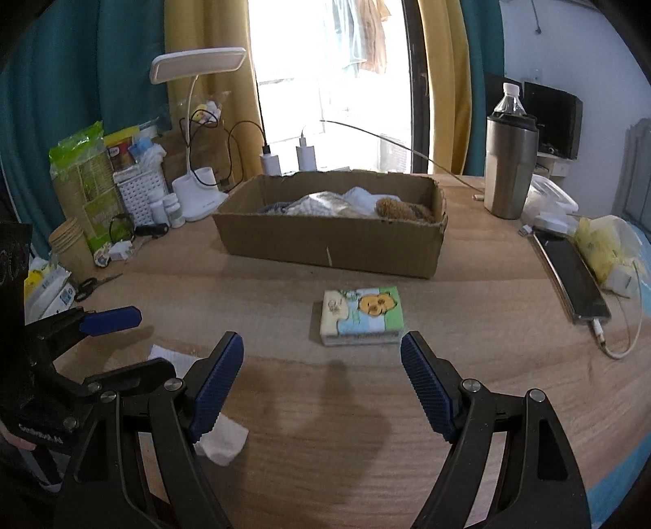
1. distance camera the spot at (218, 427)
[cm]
13.5cm.
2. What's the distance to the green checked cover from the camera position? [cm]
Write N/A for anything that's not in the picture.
N/A
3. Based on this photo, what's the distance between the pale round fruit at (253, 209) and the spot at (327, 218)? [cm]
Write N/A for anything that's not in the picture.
N/A
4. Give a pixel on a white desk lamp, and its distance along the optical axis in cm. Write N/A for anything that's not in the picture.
(195, 191), 43.7cm
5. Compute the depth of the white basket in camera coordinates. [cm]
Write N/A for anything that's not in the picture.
38.9cm.
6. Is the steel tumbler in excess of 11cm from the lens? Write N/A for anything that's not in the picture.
Yes.
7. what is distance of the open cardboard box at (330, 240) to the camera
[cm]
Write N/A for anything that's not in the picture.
24.6cm.
